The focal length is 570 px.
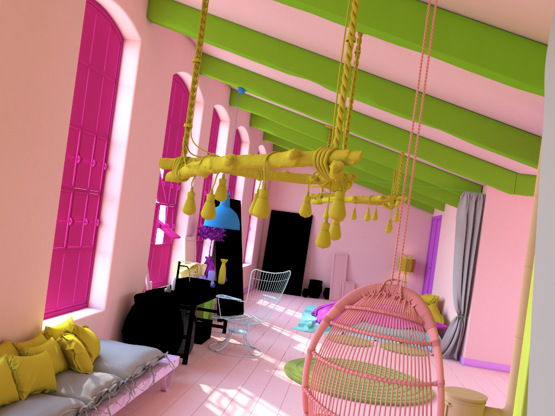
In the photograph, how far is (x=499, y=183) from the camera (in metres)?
7.46

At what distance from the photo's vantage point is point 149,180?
6732 millimetres

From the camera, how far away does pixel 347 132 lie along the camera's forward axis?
4521 mm

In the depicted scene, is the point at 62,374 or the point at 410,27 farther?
the point at 62,374

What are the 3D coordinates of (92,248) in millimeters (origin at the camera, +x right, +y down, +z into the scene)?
(-1951, 431, 5943)

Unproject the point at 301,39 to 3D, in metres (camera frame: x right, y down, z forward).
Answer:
(0.24, -1.64, 5.56)

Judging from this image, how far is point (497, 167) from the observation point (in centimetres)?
747

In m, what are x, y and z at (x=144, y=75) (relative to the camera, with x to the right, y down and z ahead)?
(-1.45, -1.45, 6.21)

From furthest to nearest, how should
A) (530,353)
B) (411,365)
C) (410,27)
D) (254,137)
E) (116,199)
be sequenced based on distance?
(254,137) > (116,199) > (410,27) > (411,365) > (530,353)

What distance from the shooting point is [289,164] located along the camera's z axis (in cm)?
327

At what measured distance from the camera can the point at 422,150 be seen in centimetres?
761

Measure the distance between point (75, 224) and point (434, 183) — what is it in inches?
242

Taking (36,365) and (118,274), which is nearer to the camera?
(36,365)

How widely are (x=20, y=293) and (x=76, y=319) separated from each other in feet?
3.53

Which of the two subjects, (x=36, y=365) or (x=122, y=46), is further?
(x=122, y=46)

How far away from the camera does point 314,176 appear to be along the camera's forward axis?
373 centimetres

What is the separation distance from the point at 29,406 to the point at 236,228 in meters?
4.53

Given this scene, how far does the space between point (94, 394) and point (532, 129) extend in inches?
177

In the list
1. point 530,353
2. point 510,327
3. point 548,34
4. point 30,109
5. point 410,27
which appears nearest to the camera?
point 530,353

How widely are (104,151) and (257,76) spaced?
2814 mm

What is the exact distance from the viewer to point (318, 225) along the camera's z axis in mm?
15461

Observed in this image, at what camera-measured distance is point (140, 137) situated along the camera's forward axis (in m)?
6.31

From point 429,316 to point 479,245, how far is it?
21.4 feet
